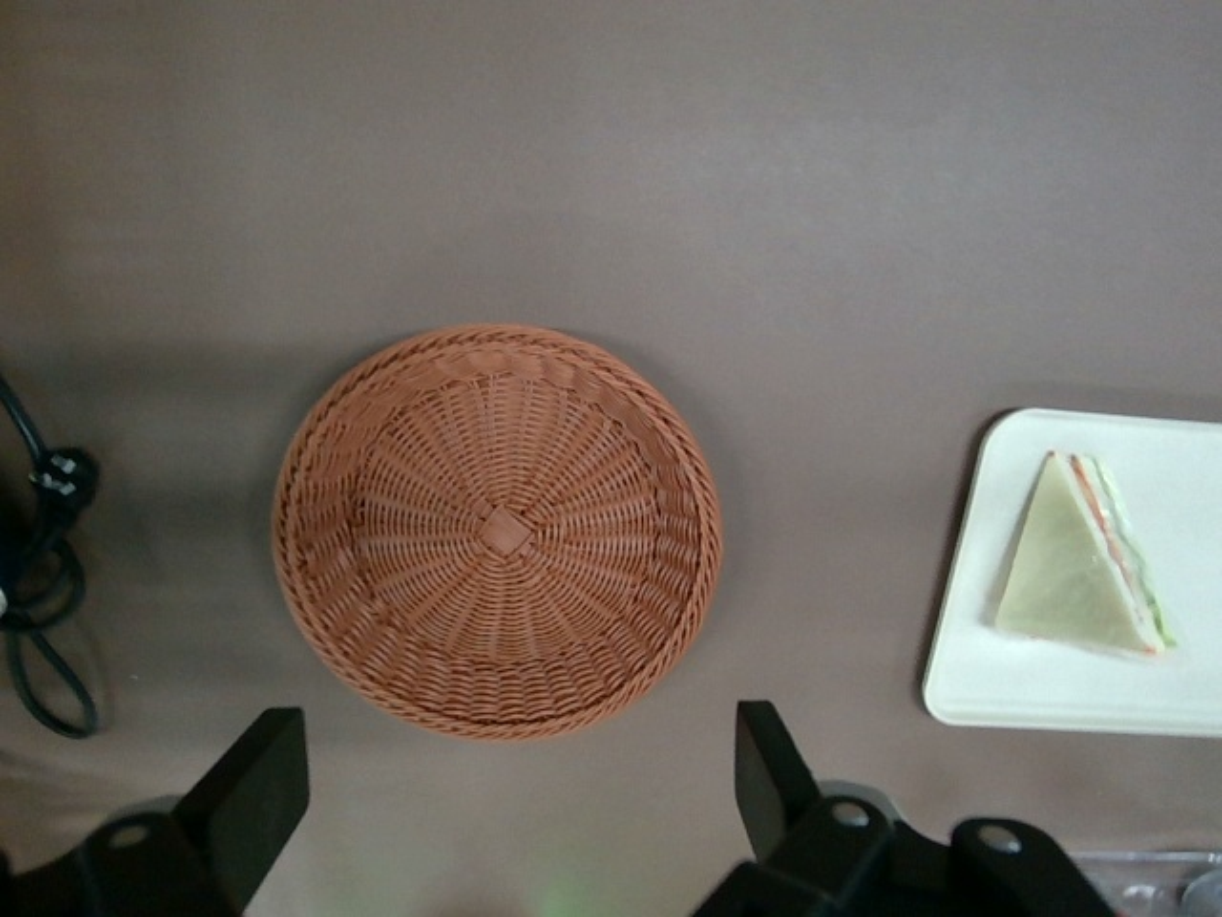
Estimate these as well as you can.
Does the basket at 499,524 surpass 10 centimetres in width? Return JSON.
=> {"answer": true}
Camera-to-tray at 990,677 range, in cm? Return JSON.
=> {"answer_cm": 60.6}
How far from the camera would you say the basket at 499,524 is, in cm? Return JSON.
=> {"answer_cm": 52.7}
